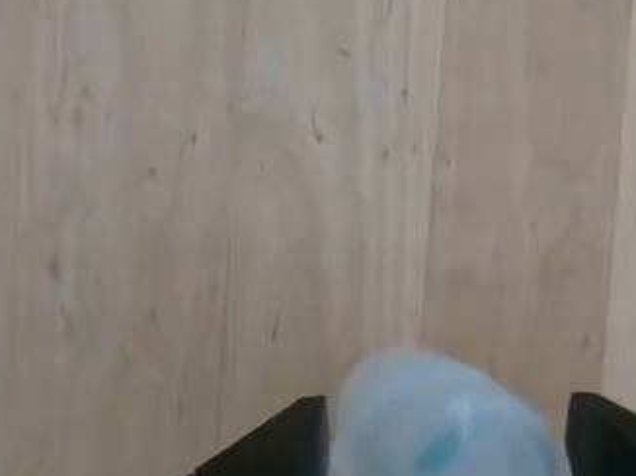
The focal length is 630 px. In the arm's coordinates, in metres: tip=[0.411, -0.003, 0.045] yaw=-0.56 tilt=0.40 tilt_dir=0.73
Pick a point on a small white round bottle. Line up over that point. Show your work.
Small white round bottle: pixel (449, 467)
Going straight down, the gripper lands at: (446, 422)
Offset right in the image ~ 0.000 m
Offset up in the image ~ -0.008 m
Image right, in the arm's axes = (cos(yaw), sin(yaw)) = (cos(-0.56), sin(-0.56)) = (0.847, -0.531)
Image up, in the arm's axes = (-sin(yaw), cos(yaw)) = (0.531, 0.847)
Move = offset right * image right + offset up * image up = 0.000 * (0.847, -0.531) + (-0.008) * (0.531, 0.847) = (-0.004, -0.007) m
Goal = tip + move = (0.411, -0.003) + (-0.004, -0.007) = (0.407, -0.010) m
Distance to move = sqrt((-0.004)**2 + (-0.007)**2) = 0.008 m
Lined up to begin with (within 0.02 m)? 0.008 < 0.02, so yes
